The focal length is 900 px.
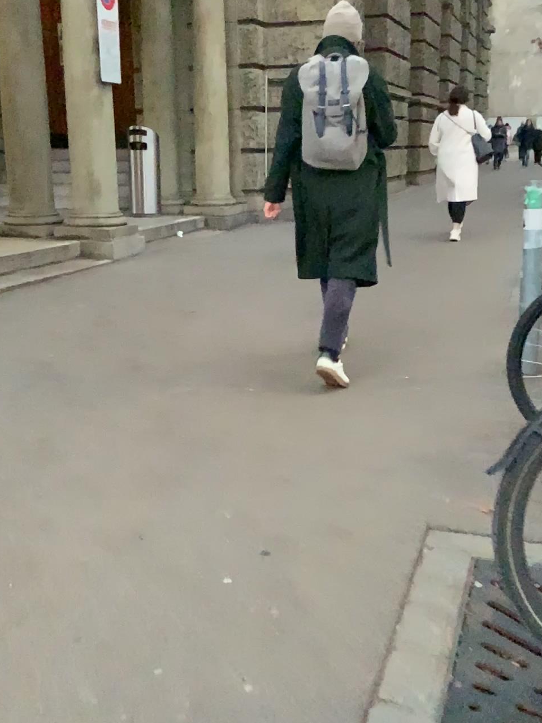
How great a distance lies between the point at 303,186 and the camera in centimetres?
432

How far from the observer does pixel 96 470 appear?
10.6 ft

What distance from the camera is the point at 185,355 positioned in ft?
15.4

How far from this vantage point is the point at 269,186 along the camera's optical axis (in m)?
4.53

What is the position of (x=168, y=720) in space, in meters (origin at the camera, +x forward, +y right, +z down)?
(1.89, -0.21, 0.75)

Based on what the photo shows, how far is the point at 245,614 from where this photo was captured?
229 centimetres

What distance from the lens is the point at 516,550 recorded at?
80.4 inches

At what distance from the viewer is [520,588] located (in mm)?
2082

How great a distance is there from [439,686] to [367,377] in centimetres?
242

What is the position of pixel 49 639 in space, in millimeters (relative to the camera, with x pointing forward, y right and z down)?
(2172, -530, 667)

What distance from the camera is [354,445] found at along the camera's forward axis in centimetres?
349

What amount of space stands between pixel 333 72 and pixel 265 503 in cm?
218

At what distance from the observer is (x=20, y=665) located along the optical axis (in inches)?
81.7

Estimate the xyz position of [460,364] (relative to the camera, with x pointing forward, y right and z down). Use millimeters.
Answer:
(4519, 953, 14)

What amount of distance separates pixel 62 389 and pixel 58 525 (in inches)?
56.8

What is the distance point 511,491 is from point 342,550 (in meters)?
0.77
